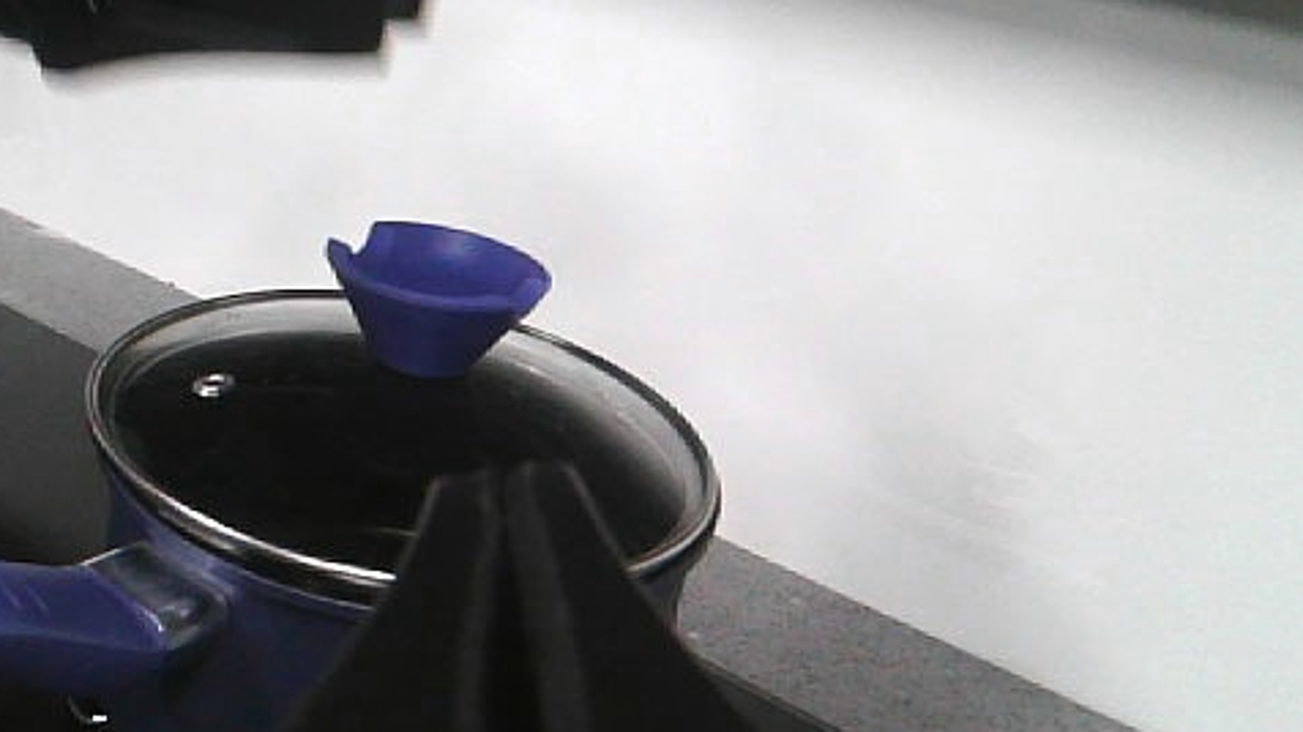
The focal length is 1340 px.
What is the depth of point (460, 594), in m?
0.083
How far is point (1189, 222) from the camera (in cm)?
49.3
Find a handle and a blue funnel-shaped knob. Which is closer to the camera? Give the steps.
Handle: pixel (86, 629), depth ≈ 28.7 cm
Blue funnel-shaped knob: pixel (413, 310), depth ≈ 34.1 cm
Compare the depths: 28.7 < 34.1
Closer: handle
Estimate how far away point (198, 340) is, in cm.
39.2
